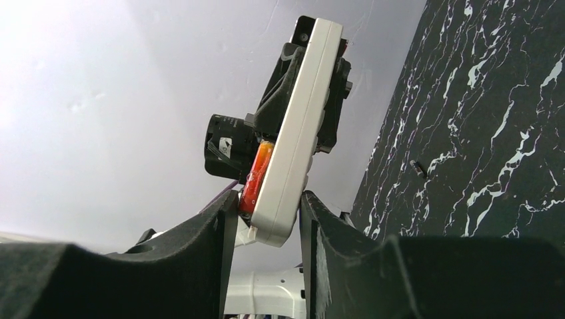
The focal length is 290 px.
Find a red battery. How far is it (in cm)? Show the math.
Pixel: (257, 174)
Edge pixels: (243, 212), (267, 141)
Size in pixels = sqrt((267 - 243)^2 + (212 - 141)^2) = 75 px
Actual size: about 4.0 cm
Depth = focal length * actual size / size in pixels = 290 * 4.0 / 75 = 15.5 cm
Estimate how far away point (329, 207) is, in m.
0.767
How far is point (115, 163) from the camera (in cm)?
71.0
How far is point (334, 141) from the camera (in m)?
0.231
